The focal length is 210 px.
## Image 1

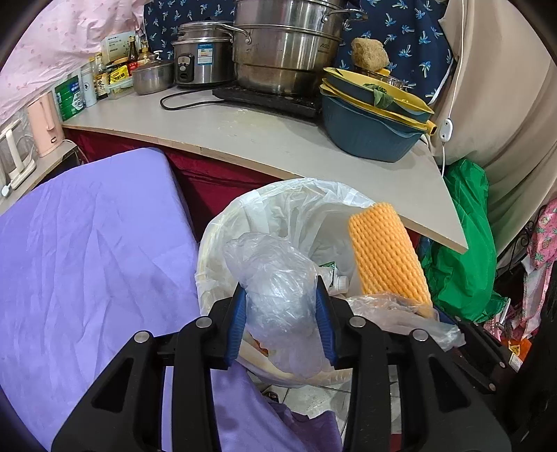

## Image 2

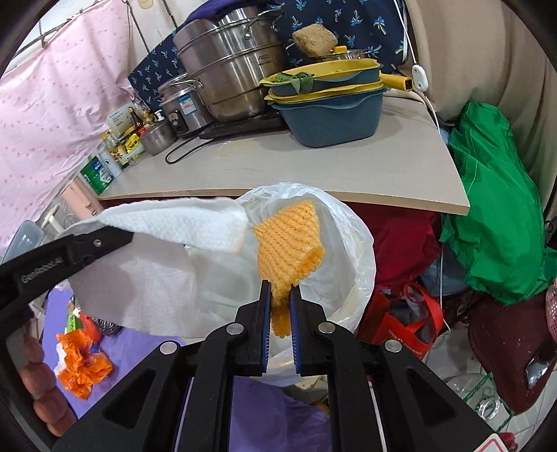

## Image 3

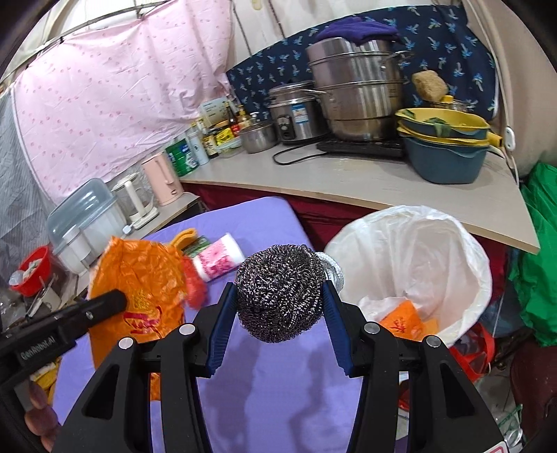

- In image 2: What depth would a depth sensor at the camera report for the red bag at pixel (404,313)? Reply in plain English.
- I'd say 0.549m.
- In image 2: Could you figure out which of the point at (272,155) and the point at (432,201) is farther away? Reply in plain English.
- The point at (272,155) is more distant.
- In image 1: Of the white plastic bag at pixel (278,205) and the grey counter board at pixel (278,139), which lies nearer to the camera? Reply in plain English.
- Pretty sure it's the white plastic bag.
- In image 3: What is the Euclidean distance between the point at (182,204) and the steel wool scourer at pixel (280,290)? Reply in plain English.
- The distance is about 0.885m.
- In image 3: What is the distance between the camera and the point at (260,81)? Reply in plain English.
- I'd estimate 1.003m.
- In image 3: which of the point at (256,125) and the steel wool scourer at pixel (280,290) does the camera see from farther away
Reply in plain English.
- Looks like the point at (256,125).
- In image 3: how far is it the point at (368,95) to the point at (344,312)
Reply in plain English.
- About 0.560m.
